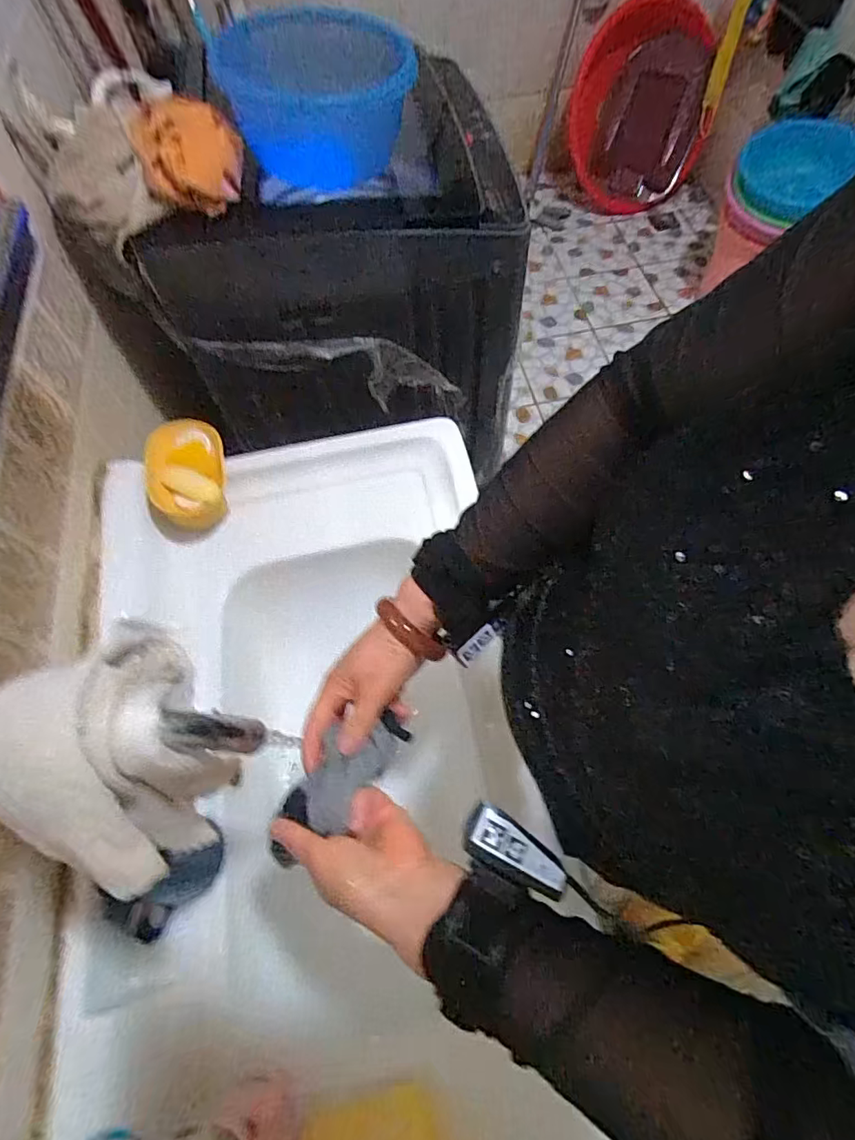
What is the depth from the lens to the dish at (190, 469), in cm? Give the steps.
Edge pixels: (188, 419), (187, 532)
Real span across the view ≈ 14.9 cm
Span in the image = √((188 − 187)² + (532 − 419)²) = 113 px
Focal length ≈ 510 px
Depth = focal length × real span / span in the image = 510 × 14.9 / 113 = 67.2 cm
